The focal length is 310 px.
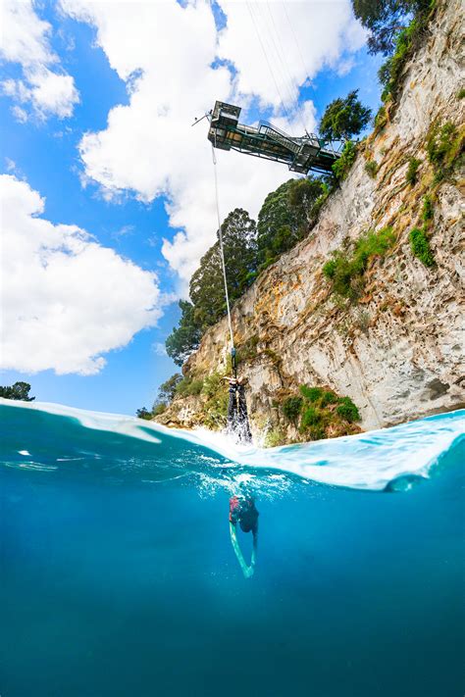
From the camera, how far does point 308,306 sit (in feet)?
55.5

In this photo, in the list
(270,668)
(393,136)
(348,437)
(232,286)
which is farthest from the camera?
(232,286)

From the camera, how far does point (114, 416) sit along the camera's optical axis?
8484mm

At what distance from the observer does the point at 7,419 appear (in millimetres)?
8062

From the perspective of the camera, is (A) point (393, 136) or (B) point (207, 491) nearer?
(B) point (207, 491)

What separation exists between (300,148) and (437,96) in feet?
25.2

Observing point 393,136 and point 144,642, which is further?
point 393,136

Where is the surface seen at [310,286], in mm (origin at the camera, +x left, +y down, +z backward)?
(-4356, -3452, -17297)

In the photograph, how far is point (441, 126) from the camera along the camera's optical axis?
11.0m

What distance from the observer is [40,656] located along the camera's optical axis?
384 inches

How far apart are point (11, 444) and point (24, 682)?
751 centimetres

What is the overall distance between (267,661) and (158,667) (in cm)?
418

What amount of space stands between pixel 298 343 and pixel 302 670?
13.5 meters

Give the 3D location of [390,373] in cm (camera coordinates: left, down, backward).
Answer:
(-610, 94, -1193)

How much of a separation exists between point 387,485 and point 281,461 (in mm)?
3517

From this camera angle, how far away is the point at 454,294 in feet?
32.3

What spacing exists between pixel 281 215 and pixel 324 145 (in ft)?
22.2

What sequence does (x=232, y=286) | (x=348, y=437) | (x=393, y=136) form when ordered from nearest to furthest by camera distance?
(x=348, y=437) < (x=393, y=136) < (x=232, y=286)

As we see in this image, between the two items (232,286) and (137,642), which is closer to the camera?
(137,642)

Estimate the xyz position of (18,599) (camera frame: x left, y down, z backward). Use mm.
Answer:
(6938, 8128, -10023)

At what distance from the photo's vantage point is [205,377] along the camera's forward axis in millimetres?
22062

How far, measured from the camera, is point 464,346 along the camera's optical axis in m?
9.56

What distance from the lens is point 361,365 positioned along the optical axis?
519 inches
